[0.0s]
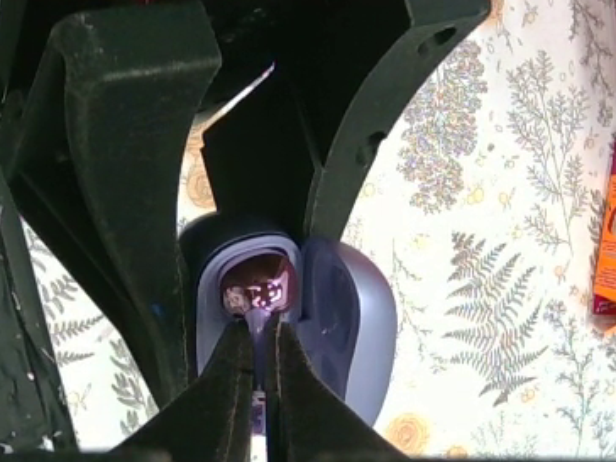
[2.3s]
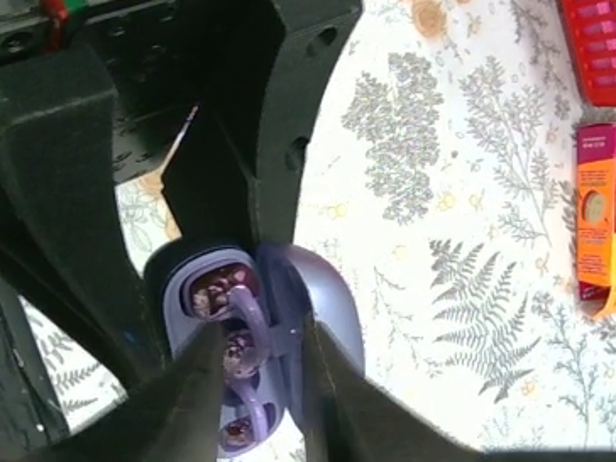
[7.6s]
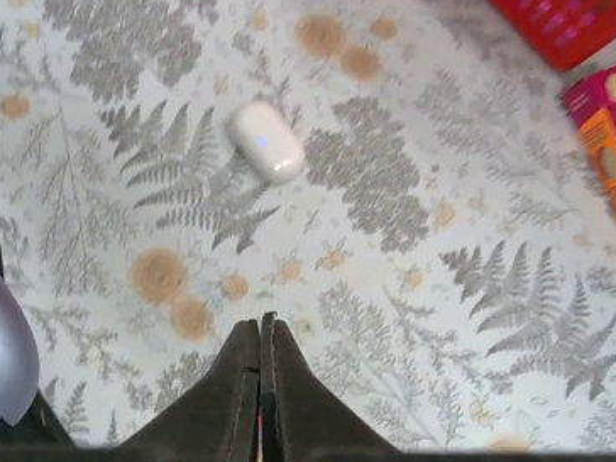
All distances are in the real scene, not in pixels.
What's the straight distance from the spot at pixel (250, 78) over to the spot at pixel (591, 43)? About 262mm.
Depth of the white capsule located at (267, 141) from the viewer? About 500mm.
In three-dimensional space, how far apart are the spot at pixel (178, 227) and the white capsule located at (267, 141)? About 93mm.
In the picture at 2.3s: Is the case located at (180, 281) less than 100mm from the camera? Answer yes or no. No.
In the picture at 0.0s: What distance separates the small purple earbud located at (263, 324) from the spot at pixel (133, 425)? About 320mm.
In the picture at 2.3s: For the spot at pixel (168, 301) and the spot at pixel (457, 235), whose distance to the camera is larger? The spot at pixel (457, 235).
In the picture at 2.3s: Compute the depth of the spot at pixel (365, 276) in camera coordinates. About 507mm.
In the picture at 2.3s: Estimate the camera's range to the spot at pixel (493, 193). About 555mm.
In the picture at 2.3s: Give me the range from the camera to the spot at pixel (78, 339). About 179mm.
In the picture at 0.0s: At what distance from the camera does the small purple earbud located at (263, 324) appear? About 141mm.
